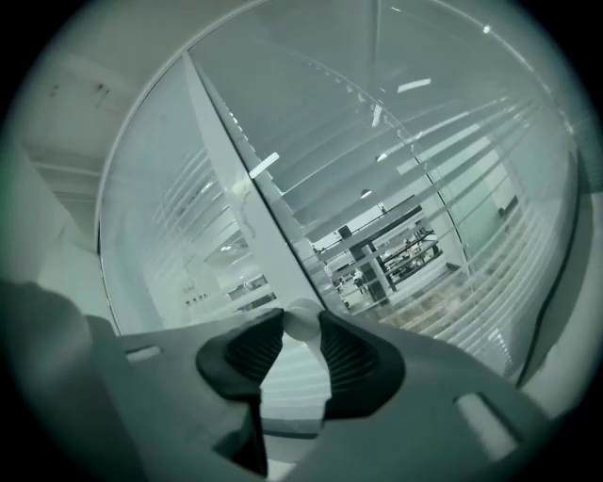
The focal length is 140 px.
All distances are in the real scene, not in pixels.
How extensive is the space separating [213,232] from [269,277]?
11.3 centimetres

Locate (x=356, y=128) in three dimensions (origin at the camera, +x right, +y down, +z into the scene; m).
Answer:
(0.058, -0.118, 0.122)

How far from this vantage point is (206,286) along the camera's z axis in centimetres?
18.4

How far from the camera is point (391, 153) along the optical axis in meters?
0.116

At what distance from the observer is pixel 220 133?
0.135 m

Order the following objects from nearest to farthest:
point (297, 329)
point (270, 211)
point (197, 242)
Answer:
point (297, 329) < point (270, 211) < point (197, 242)

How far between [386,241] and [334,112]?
0.152 m

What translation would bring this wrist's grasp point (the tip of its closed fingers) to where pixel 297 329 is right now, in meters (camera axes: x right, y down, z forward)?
(0.003, 0.016, -0.007)

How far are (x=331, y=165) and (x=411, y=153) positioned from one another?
8.5 centimetres

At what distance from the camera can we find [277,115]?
142 millimetres

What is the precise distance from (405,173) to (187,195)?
11.55 inches

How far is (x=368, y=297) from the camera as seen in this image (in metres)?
0.125

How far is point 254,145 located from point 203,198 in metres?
0.103

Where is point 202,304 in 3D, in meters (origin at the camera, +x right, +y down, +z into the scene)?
(-0.161, 0.104, 0.190)

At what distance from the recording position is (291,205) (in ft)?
0.465

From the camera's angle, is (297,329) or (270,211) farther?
(270,211)

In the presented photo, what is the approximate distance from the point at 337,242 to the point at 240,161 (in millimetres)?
126

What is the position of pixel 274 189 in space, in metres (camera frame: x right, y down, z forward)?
(-0.028, -0.052, 0.141)

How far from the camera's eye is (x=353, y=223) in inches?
5.06

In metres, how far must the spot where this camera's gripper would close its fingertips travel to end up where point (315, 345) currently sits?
0.054

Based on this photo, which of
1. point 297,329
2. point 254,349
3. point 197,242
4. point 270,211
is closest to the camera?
point 254,349

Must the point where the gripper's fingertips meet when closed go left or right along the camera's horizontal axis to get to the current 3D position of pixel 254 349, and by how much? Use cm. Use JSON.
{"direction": "left", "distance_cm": 2.1}

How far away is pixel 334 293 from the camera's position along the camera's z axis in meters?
0.127

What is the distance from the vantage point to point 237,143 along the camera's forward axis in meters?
0.140

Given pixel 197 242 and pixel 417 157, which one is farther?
pixel 197 242

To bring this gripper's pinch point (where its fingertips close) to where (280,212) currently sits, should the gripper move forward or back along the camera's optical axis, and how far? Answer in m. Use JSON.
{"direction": "forward", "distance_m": 0.026}
